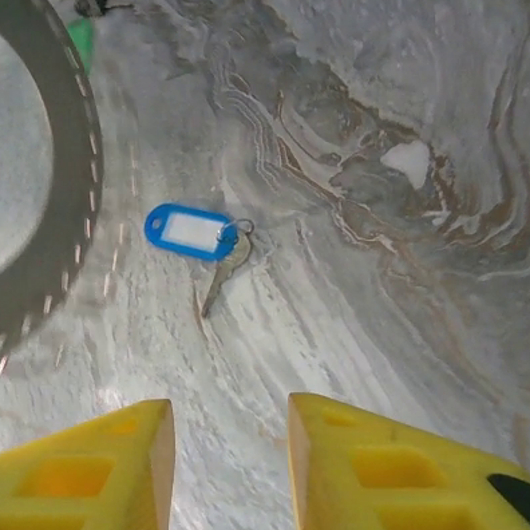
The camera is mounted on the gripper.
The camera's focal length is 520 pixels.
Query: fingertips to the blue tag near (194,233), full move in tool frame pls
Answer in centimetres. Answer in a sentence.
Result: The fingertips will meet the blue tag near (194,233) after a gripper-frame move of 1.5 cm left, 3.6 cm down and 14.9 cm forward.
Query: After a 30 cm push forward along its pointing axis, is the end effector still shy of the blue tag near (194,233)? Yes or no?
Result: no
